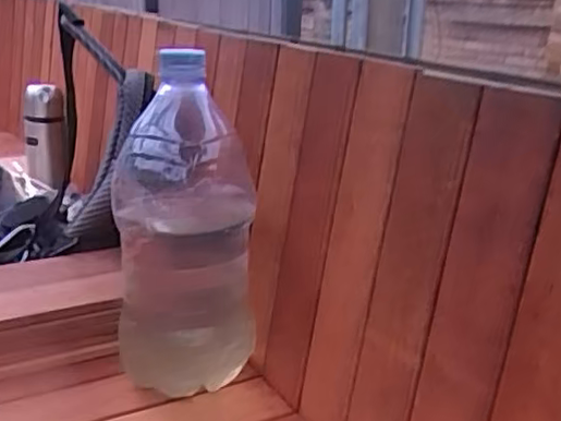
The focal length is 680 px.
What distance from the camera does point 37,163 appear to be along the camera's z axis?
3.928ft

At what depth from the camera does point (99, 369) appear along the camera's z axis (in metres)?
0.685

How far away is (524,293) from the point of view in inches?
16.16

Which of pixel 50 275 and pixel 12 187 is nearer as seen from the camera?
pixel 50 275

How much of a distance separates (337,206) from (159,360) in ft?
0.717

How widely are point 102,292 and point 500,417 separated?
1.431 ft

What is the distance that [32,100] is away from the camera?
1.067 meters

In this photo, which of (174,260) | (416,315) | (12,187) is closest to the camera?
(416,315)

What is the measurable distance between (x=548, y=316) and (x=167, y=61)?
364mm

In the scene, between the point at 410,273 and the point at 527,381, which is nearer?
the point at 527,381

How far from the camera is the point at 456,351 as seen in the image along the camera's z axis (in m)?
0.459

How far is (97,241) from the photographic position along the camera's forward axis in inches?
32.17

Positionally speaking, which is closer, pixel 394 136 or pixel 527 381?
pixel 527 381

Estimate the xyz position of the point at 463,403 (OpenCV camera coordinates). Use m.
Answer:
(0.124, 0.130, 0.456)

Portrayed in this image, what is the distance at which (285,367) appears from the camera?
0.639 metres

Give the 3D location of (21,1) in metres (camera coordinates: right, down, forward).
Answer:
(-0.595, -0.479, 1.567)

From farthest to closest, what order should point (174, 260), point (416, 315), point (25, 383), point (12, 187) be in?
point (12, 187)
point (25, 383)
point (174, 260)
point (416, 315)

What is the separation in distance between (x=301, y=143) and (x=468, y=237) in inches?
9.03

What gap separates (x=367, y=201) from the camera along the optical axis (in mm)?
549

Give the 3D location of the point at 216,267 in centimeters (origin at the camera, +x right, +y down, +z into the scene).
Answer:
(-5.6, 5.0, 58.8)

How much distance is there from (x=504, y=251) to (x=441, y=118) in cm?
10.4

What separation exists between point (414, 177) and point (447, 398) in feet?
0.523

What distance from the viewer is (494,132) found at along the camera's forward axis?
42.4 centimetres
